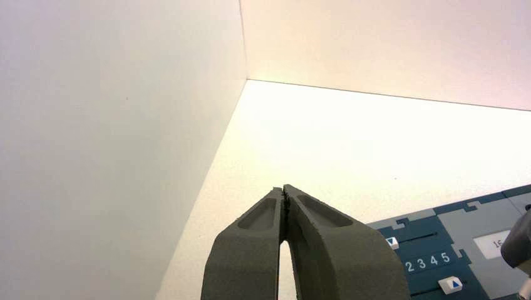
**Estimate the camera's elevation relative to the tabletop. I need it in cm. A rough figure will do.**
It's 42 cm up.

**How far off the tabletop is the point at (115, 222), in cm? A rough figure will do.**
Its height is 16 cm.

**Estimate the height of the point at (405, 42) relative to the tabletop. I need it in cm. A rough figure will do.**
Its height is 12 cm.

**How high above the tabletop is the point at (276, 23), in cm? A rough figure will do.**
Its height is 14 cm.

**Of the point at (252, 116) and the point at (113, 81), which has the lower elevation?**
It's the point at (252, 116).

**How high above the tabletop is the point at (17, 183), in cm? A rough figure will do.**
Its height is 27 cm.

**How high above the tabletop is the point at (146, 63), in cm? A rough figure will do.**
It's 25 cm up.

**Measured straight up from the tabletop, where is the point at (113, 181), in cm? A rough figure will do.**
It's 20 cm up.

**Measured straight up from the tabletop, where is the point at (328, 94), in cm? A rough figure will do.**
Its height is 0 cm.

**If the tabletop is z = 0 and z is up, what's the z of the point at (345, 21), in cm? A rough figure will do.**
Its height is 15 cm.

